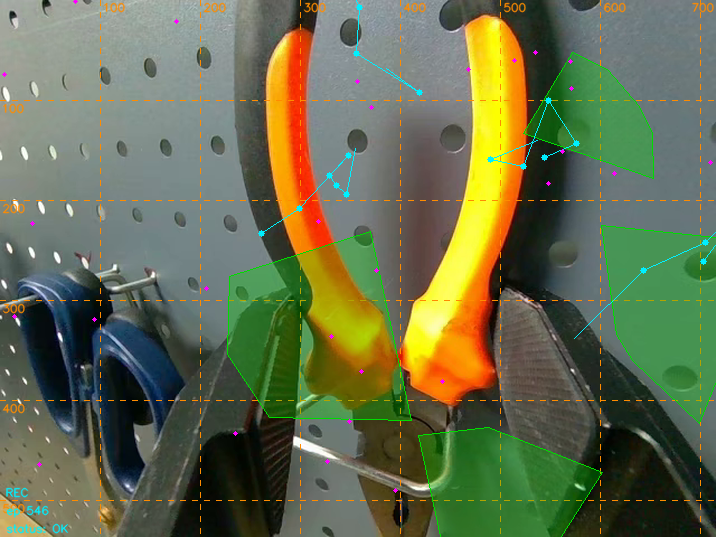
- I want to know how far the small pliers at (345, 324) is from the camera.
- 8.7 centimeters
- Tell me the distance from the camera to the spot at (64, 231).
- 19.0 centimeters
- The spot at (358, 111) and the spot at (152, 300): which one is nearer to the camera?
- The spot at (358, 111)
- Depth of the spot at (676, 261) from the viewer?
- 8.6 centimeters
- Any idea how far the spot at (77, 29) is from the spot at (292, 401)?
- 14.6 centimeters
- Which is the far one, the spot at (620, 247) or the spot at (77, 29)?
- The spot at (77, 29)
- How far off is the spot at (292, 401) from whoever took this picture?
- 8.1 centimeters
